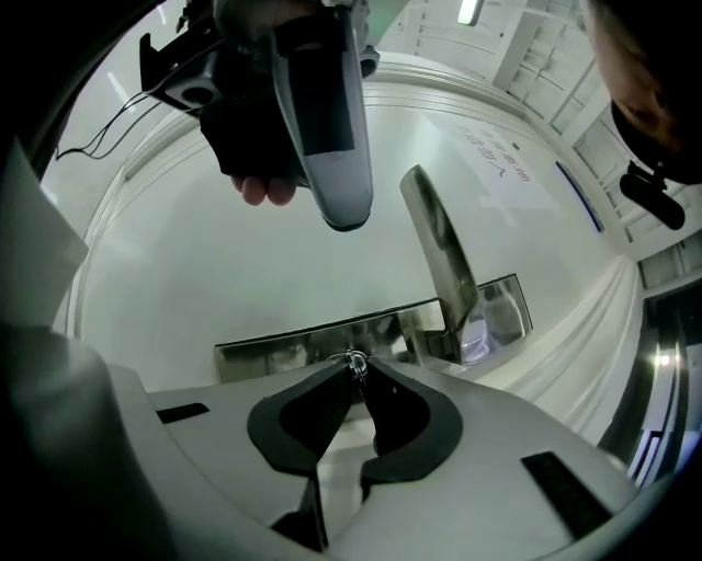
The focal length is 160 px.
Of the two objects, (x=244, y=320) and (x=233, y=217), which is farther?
(x=233, y=217)

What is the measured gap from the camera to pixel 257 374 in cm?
12.0

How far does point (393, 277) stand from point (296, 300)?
92mm

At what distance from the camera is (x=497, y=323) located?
0.129 meters

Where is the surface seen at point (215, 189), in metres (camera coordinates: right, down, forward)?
(-0.217, -0.142, 0.196)

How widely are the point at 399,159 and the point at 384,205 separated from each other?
0.096 meters

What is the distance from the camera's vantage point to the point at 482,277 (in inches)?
5.91

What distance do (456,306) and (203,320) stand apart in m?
0.225

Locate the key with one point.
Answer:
[354,362]

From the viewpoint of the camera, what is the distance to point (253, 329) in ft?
0.450

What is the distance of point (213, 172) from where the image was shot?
21.0 centimetres

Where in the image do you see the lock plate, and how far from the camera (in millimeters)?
(269, 354), 126 millimeters

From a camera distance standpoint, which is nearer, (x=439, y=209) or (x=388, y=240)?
(x=439, y=209)

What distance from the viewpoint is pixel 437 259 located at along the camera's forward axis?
0.090 m

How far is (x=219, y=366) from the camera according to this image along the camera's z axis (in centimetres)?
12.3

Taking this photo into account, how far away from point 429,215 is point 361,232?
8.4 cm

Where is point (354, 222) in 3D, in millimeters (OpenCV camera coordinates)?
(1, -25, 73)

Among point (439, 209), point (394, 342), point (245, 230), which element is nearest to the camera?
point (439, 209)

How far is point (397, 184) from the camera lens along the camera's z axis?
0.188 meters
